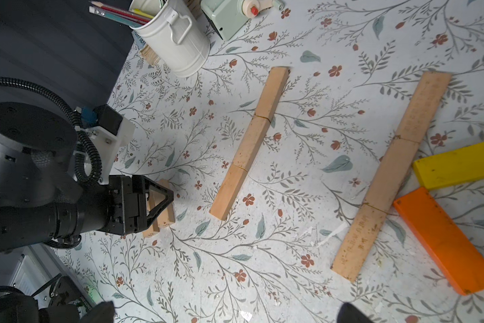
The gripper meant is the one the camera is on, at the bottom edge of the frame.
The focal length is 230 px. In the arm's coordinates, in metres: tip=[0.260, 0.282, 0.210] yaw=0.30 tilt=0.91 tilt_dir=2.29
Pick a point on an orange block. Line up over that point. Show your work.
Orange block: at (470, 274)
Spot straight below the gripper: (307, 290)
Gap right in the picture ≈ 0.138 m
Gap up in the picture ≈ 0.017 m
Picture right, in the arm's axes = (cos(yaw), sin(yaw)) = (cos(0.30), sin(0.30)) = (0.955, 0.296)
Picture up, in the arm's axes = (-sin(yaw), cos(yaw)) = (-0.296, 0.955)
Move = gap right · picture right + gap up · picture up = 0.138 · (0.955, 0.296) + 0.017 · (-0.296, 0.955) = (0.127, 0.057) m
Goal = tip + move = (0.260, 0.282) + (0.127, 0.057) = (0.387, 0.339) m
Length of the move = √(0.127² + 0.057²) = 0.139 m
Lined up to begin with (within 0.02 m)? 0.139 ≥ 0.02, so no
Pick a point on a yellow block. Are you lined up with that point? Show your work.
Yellow block: at (432, 169)
Spot straight below the gripper: (307, 290)
Gap right in the picture ≈ 0.133 m
Gap up in the picture ≈ 0.108 m
Picture right, in the arm's axes = (cos(yaw), sin(yaw)) = (cos(0.30), sin(0.30)) = (0.955, 0.296)
Picture up, in the arm's axes = (-sin(yaw), cos(yaw)) = (-0.296, 0.955)
Move = gap right · picture right + gap up · picture up = 0.133 · (0.955, 0.296) + 0.108 · (-0.296, 0.955) = (0.095, 0.143) m
Goal = tip + move = (0.260, 0.282) + (0.095, 0.143) = (0.355, 0.425) m
Length of the move = √(0.095² + 0.143²) = 0.172 m
Lined up (within 0.02 m)? 0.172 ≥ 0.02, so no
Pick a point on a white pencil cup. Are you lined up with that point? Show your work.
White pencil cup: at (173, 35)
Spot straight below the gripper: (307, 290)
Gap right in the picture ≈ -0.148 m
Gap up in the picture ≈ 0.342 m
Picture right, in the arm's axes = (cos(yaw), sin(yaw)) = (cos(0.30), sin(0.30)) = (0.955, 0.296)
Picture up, in the arm's axes = (-sin(yaw), cos(yaw)) = (-0.296, 0.955)
Move = gap right · picture right + gap up · picture up = -0.148 · (0.955, 0.296) + 0.342 · (-0.296, 0.955) = (-0.243, 0.283) m
Goal = tip + move = (0.260, 0.282) + (-0.243, 0.283) = (0.017, 0.565) m
Length of the move = √((-0.243)² + 0.283²) = 0.373 m
Lined up (within 0.02 m)? 0.373 ≥ 0.02, so no
